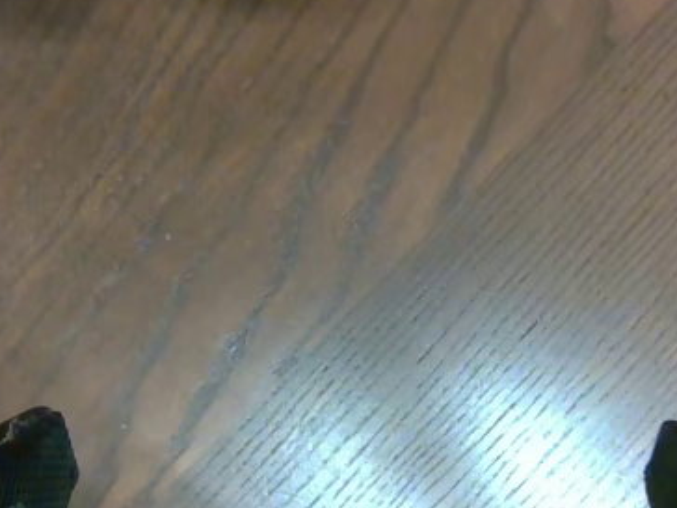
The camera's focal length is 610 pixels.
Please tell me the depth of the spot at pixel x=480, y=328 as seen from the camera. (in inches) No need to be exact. 8 inches
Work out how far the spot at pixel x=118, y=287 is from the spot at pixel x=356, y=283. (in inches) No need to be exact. 3 inches
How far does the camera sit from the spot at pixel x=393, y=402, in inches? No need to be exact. 9 inches
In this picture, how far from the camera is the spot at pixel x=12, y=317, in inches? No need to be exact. 8 inches
